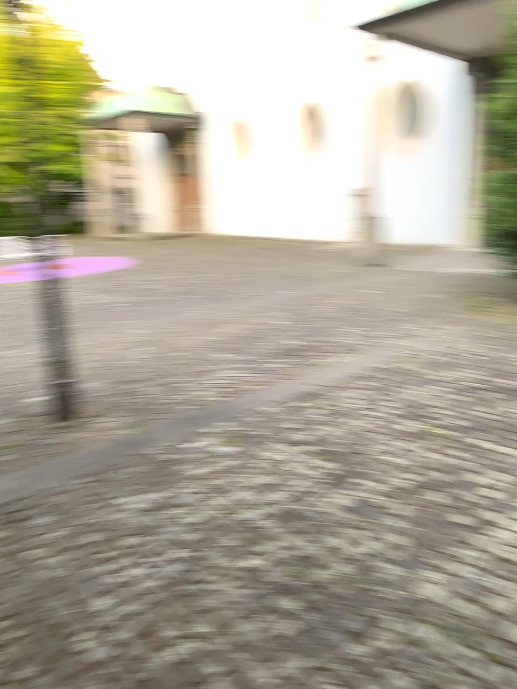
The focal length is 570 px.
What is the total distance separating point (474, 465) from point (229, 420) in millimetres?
1684

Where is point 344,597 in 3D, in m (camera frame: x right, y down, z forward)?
(0.32, 0.96, 2.16)

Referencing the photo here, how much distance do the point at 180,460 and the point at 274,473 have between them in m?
0.62

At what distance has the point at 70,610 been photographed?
219 centimetres

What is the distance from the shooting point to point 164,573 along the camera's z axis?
238cm

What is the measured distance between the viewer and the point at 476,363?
4879 mm

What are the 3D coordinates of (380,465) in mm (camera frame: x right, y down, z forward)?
(670, 687, 3199)

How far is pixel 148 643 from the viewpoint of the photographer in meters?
1.98

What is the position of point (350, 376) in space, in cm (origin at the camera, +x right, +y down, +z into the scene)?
(75, 29, 478)

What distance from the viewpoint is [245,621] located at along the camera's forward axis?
2.06 metres

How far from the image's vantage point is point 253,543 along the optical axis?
2.54 meters

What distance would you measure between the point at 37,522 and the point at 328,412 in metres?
2.04

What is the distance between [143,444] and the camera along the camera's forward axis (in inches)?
147

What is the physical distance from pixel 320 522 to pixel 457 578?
2.19ft

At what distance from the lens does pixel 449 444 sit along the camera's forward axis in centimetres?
341

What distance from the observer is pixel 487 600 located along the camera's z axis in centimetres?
210

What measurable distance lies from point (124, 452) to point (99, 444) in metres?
0.27

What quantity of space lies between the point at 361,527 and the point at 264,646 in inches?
32.5
